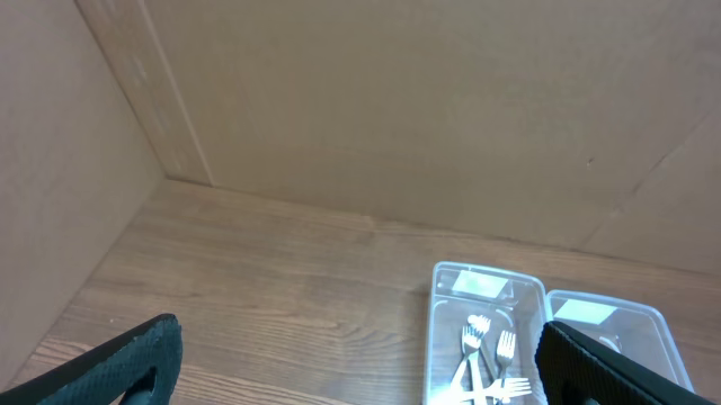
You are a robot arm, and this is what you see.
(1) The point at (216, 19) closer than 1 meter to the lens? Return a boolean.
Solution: True
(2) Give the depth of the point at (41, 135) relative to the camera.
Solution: The depth at the point at (41, 135) is 0.542 meters.
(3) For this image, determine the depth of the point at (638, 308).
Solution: The distance from the camera to the point at (638, 308) comes out to 0.597 meters.
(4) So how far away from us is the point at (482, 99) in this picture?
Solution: The estimated depth of the point at (482, 99) from the camera is 0.552 meters.
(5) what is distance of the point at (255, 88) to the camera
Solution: Seen from the camera, the point at (255, 88) lies at a depth of 0.615 meters.
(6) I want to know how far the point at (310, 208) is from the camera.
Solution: The camera is separated from the point at (310, 208) by 0.821 meters.
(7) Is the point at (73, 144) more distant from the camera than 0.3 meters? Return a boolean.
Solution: True
